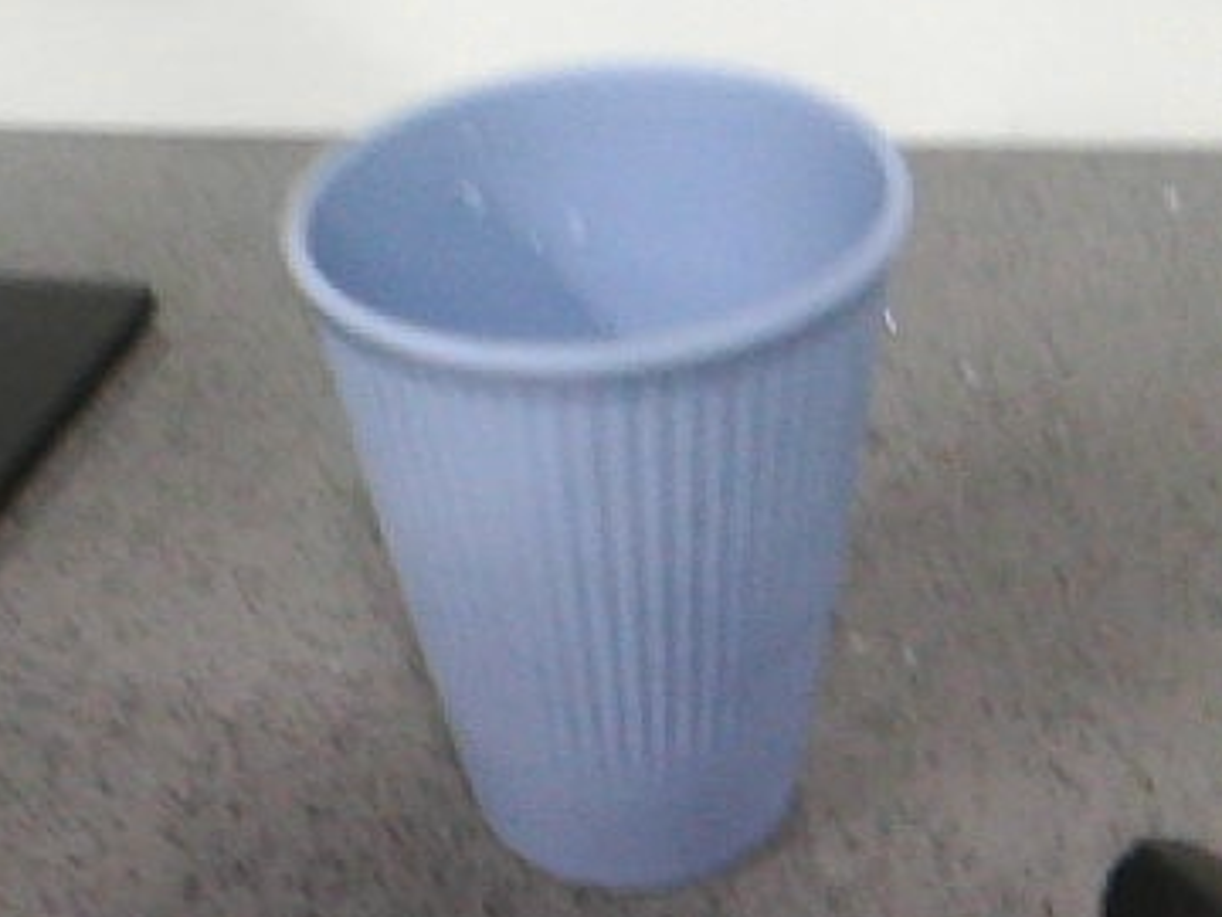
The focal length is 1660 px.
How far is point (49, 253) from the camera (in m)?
0.458
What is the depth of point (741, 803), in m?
0.248
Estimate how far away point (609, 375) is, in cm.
18.5
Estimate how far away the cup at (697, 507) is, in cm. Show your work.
Physical size ≈ 11.4 cm
Opposite edges: (547, 73), (793, 786)
Size in pixels = √((793 - 547)² + (786 - 73)²) = 754 px
Depth = focal length · physical size / size in pixels = 1660 · 11.4 / 754 = 25.1 cm
